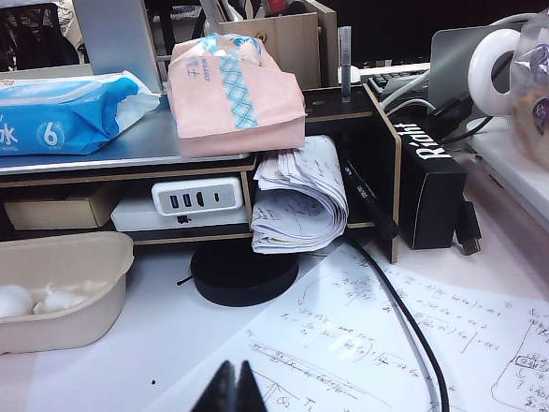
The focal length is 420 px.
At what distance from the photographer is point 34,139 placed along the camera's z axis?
0.364 metres

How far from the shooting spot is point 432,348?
30.4 centimetres

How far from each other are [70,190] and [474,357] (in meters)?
0.374

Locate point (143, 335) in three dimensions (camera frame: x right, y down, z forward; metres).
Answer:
(-0.105, 0.104, 0.344)

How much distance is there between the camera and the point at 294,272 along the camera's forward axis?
0.380 meters

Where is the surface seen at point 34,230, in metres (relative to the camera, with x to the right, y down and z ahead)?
(-0.238, 0.024, 0.425)

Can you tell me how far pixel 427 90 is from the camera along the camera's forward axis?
572mm

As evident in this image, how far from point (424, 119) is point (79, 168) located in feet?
1.371

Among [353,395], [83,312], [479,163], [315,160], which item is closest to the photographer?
[353,395]

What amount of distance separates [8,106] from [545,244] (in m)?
0.500

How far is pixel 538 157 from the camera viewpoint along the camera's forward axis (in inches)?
15.56

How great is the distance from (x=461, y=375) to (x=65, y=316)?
27.8 cm

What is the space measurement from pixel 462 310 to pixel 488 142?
21.2 cm

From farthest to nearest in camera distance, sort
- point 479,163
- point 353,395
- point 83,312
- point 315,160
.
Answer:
point 479,163, point 315,160, point 83,312, point 353,395

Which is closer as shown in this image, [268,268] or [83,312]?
[83,312]

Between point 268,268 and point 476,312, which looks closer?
point 476,312

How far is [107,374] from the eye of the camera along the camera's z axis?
0.313m

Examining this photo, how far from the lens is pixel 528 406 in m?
0.257

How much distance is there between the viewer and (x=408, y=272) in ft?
1.257

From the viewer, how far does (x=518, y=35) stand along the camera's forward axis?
0.427m

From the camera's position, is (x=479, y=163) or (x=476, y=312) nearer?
(x=476, y=312)

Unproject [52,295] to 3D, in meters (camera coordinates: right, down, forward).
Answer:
(-0.199, 0.080, 0.387)

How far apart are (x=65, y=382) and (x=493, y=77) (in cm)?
48.3
